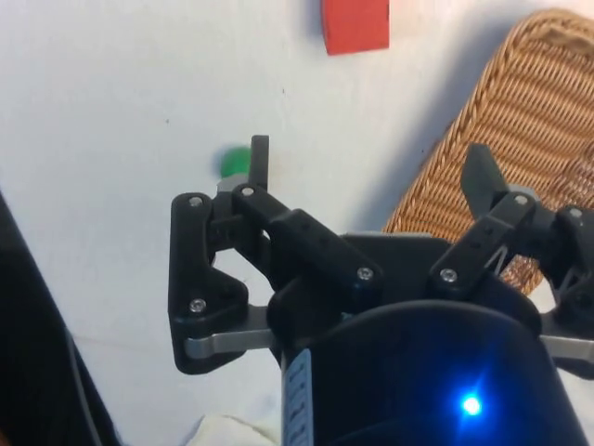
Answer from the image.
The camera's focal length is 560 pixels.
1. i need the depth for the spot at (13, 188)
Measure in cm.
Roughly 57.6 cm.
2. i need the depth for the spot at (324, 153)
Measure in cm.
Roughly 56.9 cm.
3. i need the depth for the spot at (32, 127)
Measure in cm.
Roughly 53.5 cm.
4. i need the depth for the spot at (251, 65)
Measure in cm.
Roughly 50.8 cm.
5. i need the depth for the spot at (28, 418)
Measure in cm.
Roughly 121.6 cm.
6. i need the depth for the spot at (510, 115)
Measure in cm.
Roughly 53.4 cm.
